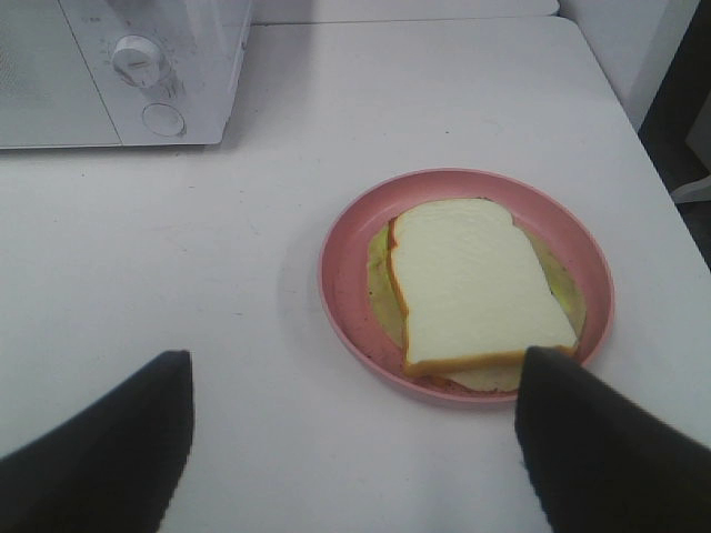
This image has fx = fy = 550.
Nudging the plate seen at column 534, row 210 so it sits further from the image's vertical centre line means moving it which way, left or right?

right

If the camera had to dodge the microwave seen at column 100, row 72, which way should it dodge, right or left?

right

